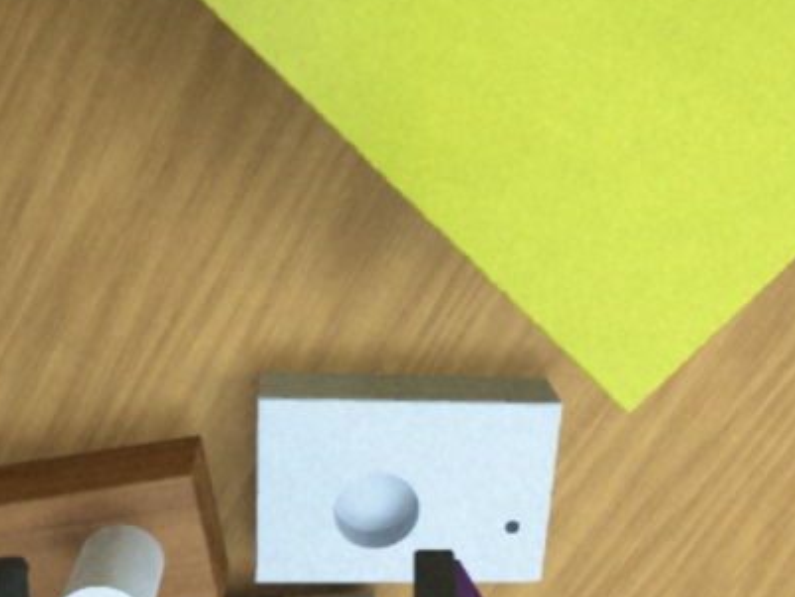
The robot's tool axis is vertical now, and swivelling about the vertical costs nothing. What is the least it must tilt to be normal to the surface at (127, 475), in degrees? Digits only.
89
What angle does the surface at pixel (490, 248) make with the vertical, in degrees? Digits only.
78
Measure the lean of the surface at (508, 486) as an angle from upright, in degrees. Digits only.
90
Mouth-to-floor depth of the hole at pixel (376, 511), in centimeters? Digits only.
0.8
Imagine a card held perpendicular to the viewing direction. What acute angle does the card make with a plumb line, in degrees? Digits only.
72
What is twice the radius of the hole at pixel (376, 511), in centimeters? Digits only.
2.2
